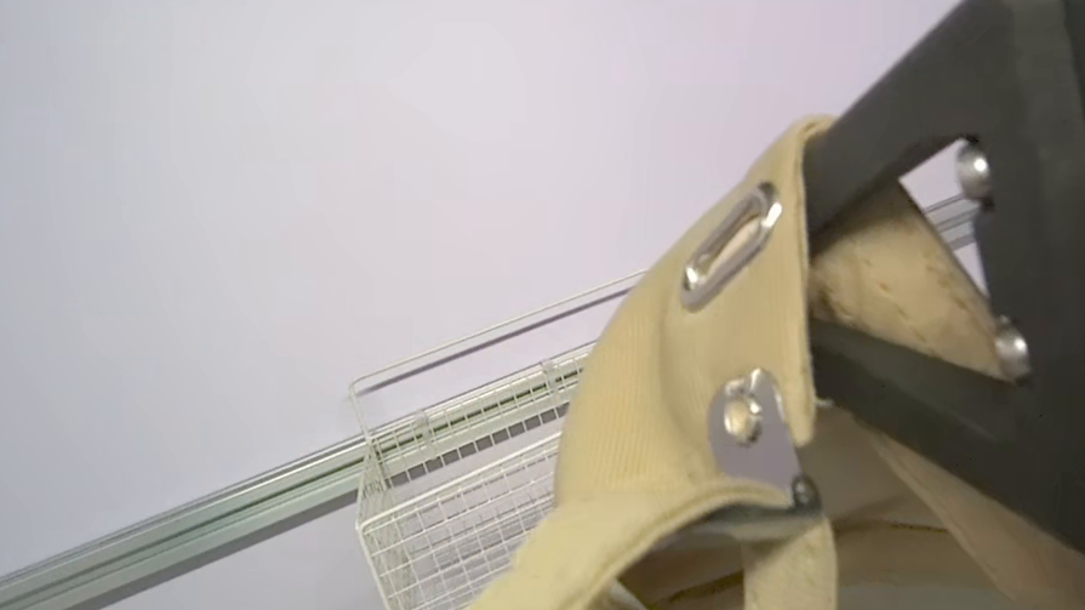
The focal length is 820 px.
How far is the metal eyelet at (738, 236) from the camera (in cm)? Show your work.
Physical span ≈ 2.3 cm
Endpoints: (681, 300), (777, 195)
Span in pixels = √((777 − 681)² + (300 − 195)²) = 142 px
Depth = focal length × physical span ÷ span in pixels = 820 × 2.3 ÷ 142 = 13.3 cm
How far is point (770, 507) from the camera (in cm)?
11.3
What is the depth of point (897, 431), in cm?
11.7
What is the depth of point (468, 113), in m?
0.621
